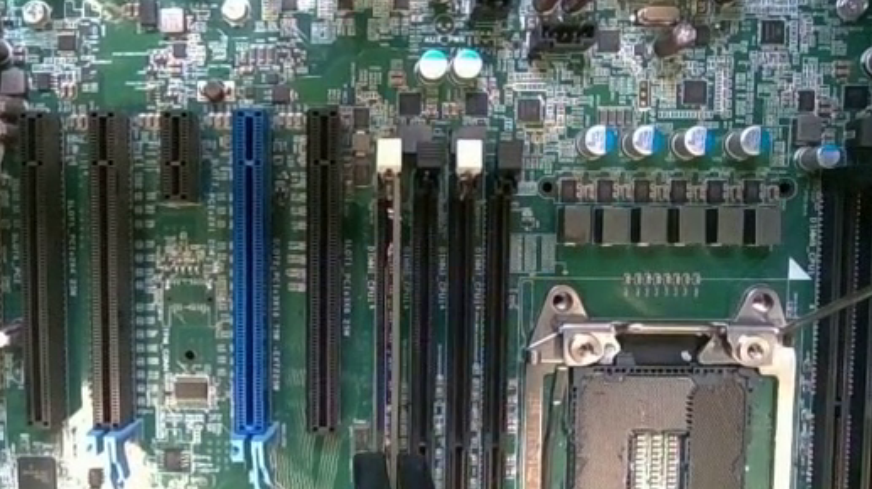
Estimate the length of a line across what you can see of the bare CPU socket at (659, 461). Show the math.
Real span ≈ 5.0 cm
Edges: (570, 458), (745, 464)
Span in pixels = √((745 − 570)² + (464 − 458)²) = 175 px
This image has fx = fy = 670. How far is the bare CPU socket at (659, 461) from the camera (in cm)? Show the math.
Depth = focal length × real span ÷ span in pixels = 670 × 5.0 ÷ 175 = 19.1 cm
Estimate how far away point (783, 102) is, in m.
0.182
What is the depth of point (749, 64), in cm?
18.2
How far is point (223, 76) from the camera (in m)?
0.190
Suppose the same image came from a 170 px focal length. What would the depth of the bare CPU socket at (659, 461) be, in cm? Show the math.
Depth = focal length × real span ÷ span in pixels = 170 × 5.0 ÷ 175 = 4.9 cm
